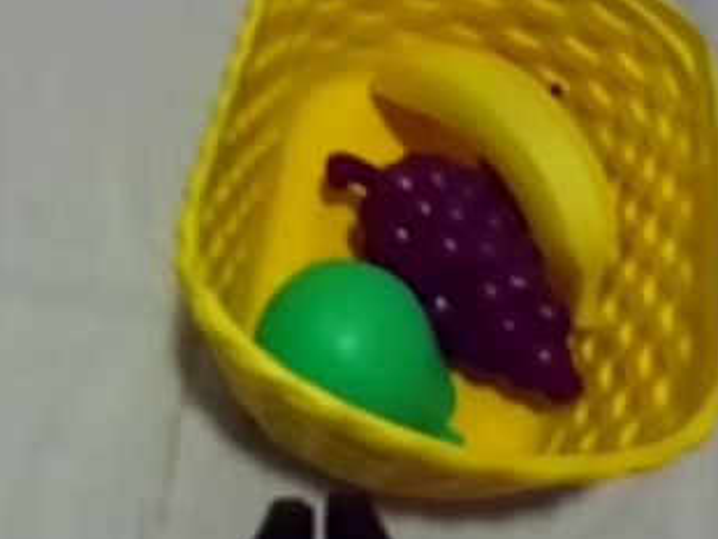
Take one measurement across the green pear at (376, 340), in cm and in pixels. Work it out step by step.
Actual size ≈ 6.9 cm
Edges: (277, 291), (453, 379)
Apparent size = √((453 − 277)² + (379 − 291)²) = 197 px
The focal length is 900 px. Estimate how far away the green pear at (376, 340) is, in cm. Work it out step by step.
Distance from the camera = focal length × actual size / apparent size = 900 × 6.9 / 197 = 31.5 cm
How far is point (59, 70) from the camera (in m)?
0.373
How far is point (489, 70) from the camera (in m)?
0.330
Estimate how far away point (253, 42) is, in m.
0.280
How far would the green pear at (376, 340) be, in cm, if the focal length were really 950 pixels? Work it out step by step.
Distance from the camera = focal length × actual size / apparent size = 950 × 6.9 / 197 = 33.3 cm
